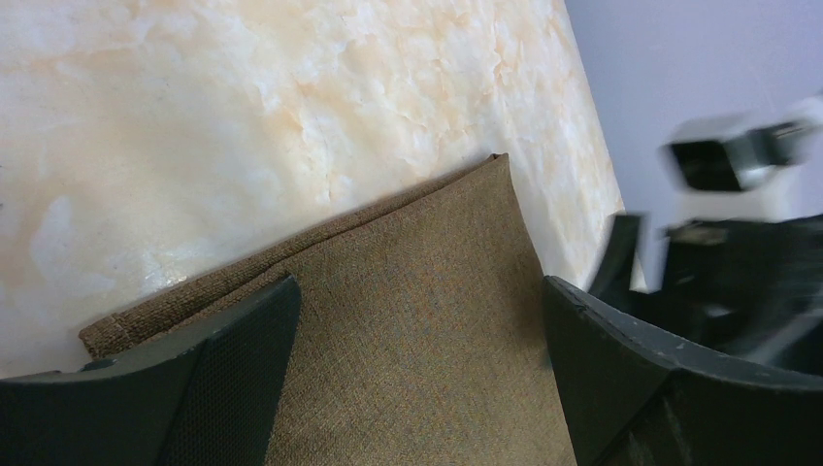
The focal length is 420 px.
the cloth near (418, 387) depth (from camera) = 20 cm.
